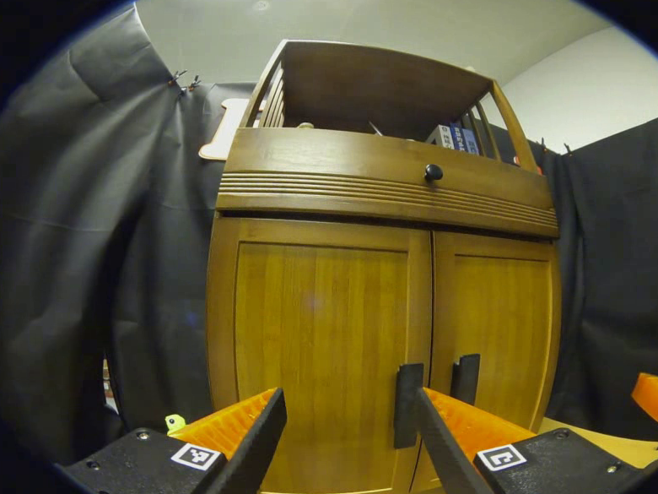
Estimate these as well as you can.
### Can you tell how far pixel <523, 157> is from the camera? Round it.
16 inches or so.

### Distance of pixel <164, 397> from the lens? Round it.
21 inches or so.

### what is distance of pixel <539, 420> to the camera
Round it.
It's about 10 inches away.

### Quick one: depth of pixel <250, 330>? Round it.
That's 11 inches.

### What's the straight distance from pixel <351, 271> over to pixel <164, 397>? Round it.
Roughly 27 inches in a straight line.

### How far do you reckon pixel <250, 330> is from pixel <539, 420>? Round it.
19 inches or so.

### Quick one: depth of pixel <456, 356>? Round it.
Somewhere near 11 inches.

